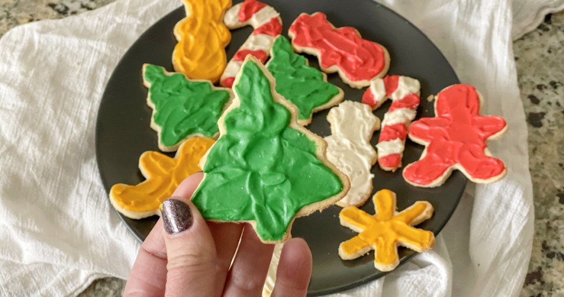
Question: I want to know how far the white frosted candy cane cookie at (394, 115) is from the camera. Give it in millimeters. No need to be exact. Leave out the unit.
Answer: 521

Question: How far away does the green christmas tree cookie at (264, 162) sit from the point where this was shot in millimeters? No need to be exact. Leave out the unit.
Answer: 397

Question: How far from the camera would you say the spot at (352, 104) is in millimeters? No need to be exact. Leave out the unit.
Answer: 527

